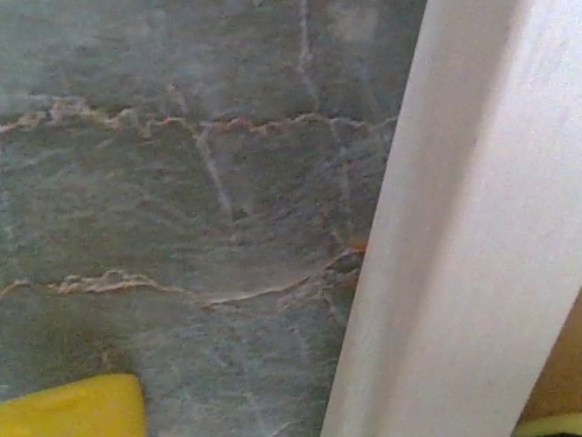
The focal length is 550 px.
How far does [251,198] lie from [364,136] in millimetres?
18

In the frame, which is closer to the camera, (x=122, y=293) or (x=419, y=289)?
(x=419, y=289)

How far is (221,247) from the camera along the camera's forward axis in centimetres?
8.3

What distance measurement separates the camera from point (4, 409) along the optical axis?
8.3 cm

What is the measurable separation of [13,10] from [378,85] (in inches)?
1.75

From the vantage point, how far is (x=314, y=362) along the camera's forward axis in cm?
9.6

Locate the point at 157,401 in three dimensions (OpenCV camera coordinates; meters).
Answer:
(-0.023, 0.032, 0.098)

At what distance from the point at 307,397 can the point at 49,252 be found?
0.050 m

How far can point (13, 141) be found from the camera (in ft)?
0.238

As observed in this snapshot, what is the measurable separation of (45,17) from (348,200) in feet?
0.147

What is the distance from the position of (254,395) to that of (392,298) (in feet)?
0.130

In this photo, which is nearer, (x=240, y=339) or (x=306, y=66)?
(x=306, y=66)

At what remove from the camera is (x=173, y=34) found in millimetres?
67

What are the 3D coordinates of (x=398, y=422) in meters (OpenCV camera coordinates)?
(0.014, 0.026, 0.071)

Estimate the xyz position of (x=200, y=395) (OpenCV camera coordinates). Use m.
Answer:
(-0.016, 0.031, 0.098)

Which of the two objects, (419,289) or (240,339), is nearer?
(419,289)

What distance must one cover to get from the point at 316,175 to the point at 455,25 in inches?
1.11

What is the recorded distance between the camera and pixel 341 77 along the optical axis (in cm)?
7.0

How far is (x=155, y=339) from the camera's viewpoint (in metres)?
0.091

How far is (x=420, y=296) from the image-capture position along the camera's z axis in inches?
2.45

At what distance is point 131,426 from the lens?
0.094 metres
